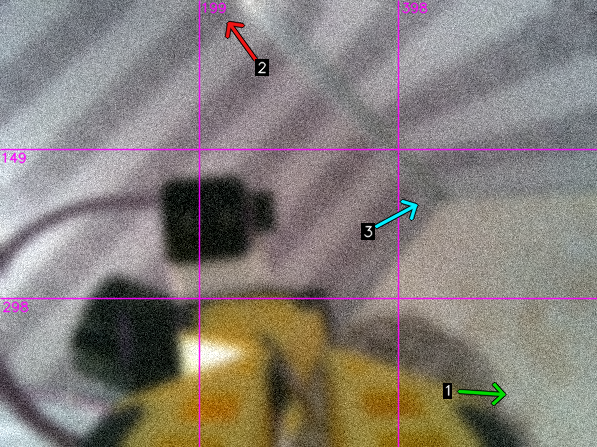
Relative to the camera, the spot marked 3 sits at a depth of 33.2 inches.
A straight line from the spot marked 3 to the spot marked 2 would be 21.7 inches long.
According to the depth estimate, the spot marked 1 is 15.2 inches from the camera.
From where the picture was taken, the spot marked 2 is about 28.4 inches away.
